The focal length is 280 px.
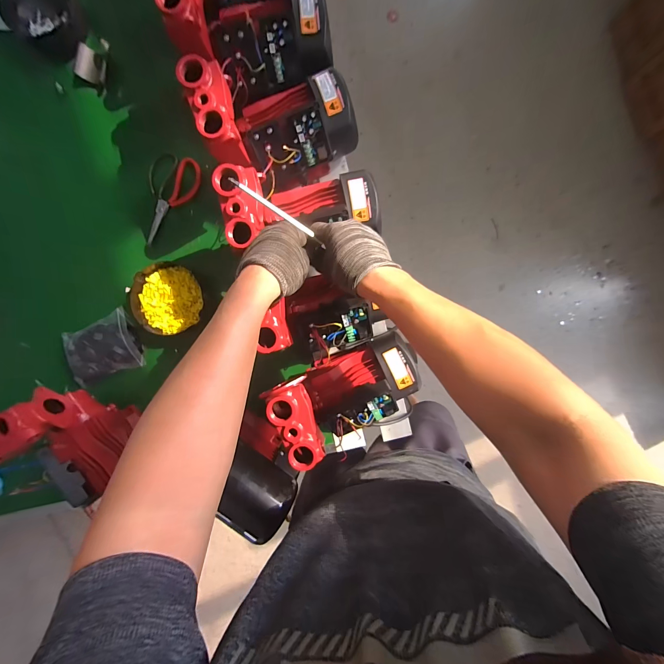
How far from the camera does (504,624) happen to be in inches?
6.95

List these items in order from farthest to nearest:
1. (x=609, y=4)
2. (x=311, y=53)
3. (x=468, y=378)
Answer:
(x=609, y=4) > (x=311, y=53) > (x=468, y=378)

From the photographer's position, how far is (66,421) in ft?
1.616

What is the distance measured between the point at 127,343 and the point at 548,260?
1589mm

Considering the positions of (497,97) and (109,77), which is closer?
(109,77)

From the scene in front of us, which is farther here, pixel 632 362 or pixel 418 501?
pixel 632 362

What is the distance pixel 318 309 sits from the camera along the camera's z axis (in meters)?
0.482

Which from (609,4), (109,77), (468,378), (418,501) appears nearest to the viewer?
(468,378)

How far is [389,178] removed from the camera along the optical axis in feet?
4.061

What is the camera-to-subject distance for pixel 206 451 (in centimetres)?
25.8

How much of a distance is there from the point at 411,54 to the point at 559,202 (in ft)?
2.965

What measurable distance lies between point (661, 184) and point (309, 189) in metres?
1.692

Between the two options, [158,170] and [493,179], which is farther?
[493,179]

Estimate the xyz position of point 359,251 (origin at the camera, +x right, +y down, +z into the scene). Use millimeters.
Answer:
(34, -101, 357)

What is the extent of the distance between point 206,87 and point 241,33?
0.152 m

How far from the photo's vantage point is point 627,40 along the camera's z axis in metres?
1.125

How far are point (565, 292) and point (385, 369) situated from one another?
4.170 ft

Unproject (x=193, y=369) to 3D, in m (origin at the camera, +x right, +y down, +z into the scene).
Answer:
(-0.131, 0.036, 0.270)

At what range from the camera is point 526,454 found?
0.248 m

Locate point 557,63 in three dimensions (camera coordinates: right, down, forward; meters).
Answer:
(0.977, -1.163, 1.234)

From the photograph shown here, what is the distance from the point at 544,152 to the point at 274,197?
53.39 inches

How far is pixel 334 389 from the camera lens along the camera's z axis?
1.621 ft

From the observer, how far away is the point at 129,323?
59.8cm
